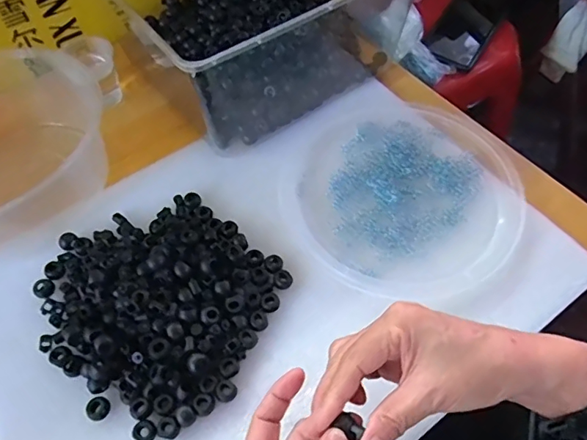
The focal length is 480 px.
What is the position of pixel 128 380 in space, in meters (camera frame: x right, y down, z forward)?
(-0.136, 0.132, 0.396)

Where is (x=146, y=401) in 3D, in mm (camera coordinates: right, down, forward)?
(-122, 150, 398)

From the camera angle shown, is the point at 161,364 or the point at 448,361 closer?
the point at 448,361

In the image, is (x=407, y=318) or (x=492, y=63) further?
(x=492, y=63)

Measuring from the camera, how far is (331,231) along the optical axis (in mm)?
485

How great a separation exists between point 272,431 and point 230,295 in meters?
0.137

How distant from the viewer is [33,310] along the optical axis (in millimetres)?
448

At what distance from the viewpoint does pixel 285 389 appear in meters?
0.336

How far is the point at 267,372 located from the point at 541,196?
36.2 cm

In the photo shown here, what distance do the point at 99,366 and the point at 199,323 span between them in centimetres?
8.9

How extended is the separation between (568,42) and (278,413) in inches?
31.78

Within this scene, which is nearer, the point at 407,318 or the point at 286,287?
the point at 407,318

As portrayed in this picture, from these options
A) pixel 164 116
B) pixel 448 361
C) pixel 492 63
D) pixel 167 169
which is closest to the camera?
pixel 448 361

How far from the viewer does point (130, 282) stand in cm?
43.2

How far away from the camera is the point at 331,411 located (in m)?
0.288

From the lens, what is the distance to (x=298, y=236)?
48.1 centimetres

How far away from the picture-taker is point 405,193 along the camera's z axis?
50.3 centimetres

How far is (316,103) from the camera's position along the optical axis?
1.868 feet

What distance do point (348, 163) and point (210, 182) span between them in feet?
0.503

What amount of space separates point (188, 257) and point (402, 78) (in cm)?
36.2

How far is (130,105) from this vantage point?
0.626 m

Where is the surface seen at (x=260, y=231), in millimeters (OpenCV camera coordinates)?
(-33, 12, 488)

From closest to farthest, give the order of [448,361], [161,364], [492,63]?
1. [448,361]
2. [161,364]
3. [492,63]
